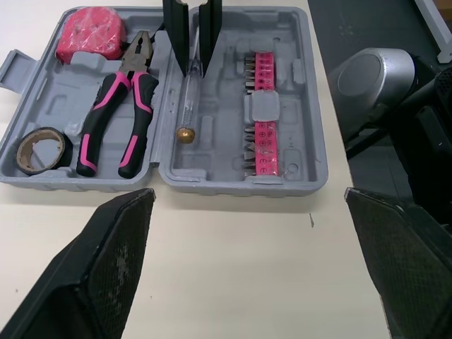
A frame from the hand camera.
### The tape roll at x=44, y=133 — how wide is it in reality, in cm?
Roughly 4.0 cm

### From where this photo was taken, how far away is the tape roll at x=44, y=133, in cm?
Roughly 22.1 cm

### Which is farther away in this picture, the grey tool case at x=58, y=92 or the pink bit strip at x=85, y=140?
The grey tool case

